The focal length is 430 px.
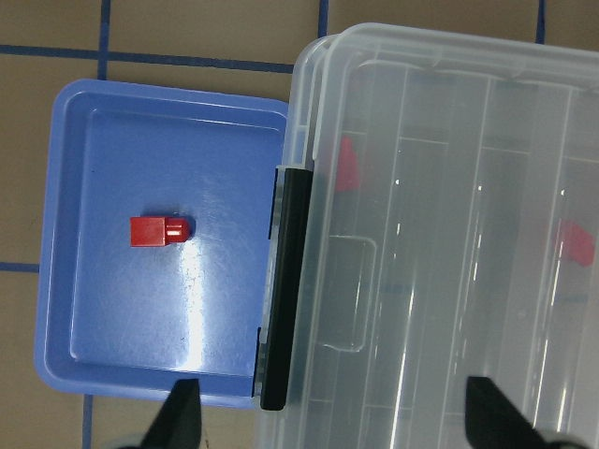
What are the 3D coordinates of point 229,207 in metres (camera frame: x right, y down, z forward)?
(-0.083, -0.019, 0.485)

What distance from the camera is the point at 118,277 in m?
0.48

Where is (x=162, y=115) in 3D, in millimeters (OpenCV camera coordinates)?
(-155, -120, 477)

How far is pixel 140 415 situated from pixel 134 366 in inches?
2.29

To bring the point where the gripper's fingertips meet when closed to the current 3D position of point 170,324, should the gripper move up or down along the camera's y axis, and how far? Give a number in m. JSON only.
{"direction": "down", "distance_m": 0.055}

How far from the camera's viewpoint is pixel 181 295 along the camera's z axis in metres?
0.49

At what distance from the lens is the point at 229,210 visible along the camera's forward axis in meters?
0.48

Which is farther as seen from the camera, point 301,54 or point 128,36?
point 128,36

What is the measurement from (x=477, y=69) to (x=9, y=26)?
1.600 feet

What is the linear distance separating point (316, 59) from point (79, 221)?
0.33 meters

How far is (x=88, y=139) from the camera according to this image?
1.564 ft

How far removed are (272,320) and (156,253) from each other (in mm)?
224

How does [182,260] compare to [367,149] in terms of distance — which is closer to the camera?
[367,149]

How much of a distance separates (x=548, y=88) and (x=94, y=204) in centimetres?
45.3

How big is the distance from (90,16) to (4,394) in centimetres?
43.5

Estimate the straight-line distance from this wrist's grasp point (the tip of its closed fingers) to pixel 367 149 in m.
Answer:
0.21

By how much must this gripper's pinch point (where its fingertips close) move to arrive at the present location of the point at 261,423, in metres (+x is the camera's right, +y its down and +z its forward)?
(-0.043, 0.092, 0.165)

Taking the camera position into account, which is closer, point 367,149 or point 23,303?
point 367,149

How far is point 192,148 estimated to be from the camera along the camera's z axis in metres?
0.48

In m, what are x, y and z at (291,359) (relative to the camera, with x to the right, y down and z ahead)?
(-0.009, 0.101, 0.321)

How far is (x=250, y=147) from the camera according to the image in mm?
483

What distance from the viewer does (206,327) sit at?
490 millimetres

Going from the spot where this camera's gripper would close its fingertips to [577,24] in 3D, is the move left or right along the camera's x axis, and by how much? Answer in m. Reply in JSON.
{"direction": "right", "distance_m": 0.299}

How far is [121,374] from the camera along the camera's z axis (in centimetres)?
48.1

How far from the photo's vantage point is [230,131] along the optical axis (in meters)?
0.48
